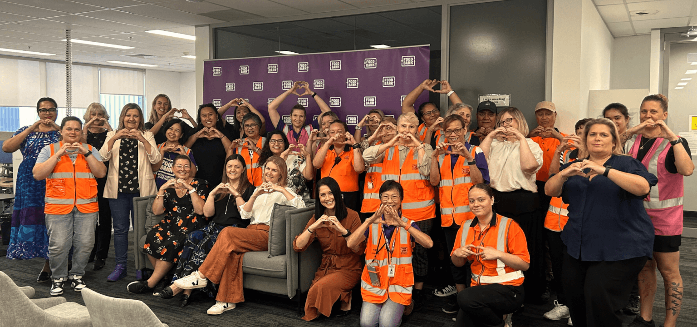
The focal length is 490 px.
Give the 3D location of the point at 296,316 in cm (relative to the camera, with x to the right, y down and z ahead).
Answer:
(-40, 117, 374)

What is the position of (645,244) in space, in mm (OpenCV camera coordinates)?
(1510, 412, 2477)

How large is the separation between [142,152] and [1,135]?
7.01 m

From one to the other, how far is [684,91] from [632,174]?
6.18 metres

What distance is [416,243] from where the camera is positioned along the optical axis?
385cm

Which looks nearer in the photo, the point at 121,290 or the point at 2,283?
the point at 2,283

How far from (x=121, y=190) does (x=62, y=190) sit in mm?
491

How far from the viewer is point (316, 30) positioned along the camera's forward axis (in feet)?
19.7

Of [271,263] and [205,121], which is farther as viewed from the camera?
[205,121]

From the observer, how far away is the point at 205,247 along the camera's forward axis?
4.03 meters

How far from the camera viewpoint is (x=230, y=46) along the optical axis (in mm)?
6621

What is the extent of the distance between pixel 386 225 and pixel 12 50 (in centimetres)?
1053

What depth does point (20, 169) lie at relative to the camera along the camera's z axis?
15.0 feet

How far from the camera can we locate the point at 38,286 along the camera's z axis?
4480mm

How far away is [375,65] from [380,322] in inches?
117

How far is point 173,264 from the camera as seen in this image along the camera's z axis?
4289 millimetres

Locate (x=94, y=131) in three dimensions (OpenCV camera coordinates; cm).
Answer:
(-259, -33, 495)

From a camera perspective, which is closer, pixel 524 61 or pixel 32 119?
pixel 524 61

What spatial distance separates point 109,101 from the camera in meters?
13.9

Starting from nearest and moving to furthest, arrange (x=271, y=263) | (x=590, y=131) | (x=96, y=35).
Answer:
(x=590, y=131), (x=271, y=263), (x=96, y=35)

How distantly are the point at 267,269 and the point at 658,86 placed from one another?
6.82 metres

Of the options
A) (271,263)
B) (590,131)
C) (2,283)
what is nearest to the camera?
(2,283)

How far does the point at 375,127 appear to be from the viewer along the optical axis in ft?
15.4
